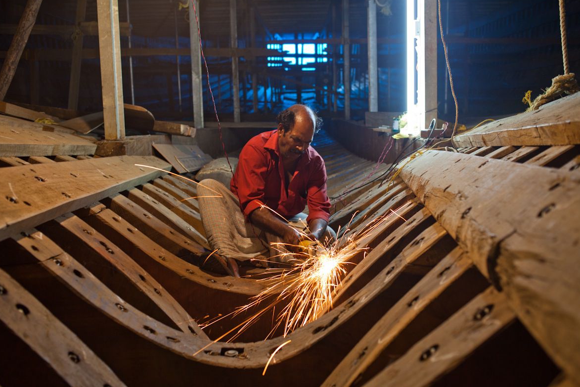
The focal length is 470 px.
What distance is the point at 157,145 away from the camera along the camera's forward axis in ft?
20.7

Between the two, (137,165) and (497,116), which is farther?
(497,116)

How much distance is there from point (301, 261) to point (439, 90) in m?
14.1

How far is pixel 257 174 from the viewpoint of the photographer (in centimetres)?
352

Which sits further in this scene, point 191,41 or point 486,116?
point 486,116

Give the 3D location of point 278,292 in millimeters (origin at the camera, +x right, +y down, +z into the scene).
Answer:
(-66, 575, 2744)

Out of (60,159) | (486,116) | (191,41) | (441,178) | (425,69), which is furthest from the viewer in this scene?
(486,116)

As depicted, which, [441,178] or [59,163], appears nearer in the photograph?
[441,178]

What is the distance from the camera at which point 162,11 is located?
16009mm

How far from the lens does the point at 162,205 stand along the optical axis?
13.7 ft

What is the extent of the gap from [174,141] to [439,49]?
10.9 meters

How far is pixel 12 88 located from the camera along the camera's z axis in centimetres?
1236

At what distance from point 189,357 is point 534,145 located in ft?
5.83

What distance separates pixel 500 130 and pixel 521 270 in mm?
1872

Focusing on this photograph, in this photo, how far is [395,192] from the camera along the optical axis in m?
3.80

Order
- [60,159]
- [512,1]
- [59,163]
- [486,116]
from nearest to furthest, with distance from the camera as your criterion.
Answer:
[59,163], [60,159], [486,116], [512,1]

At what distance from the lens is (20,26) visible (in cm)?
604

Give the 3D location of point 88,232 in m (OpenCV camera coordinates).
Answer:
(-1.10, 0.21, 2.58)

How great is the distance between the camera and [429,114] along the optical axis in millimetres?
5221

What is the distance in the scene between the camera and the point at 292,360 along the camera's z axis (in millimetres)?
1879

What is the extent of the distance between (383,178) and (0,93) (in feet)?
16.2

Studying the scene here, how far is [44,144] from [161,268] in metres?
1.60

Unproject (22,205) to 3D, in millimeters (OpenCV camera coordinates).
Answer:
(-1156, 52, 2043)
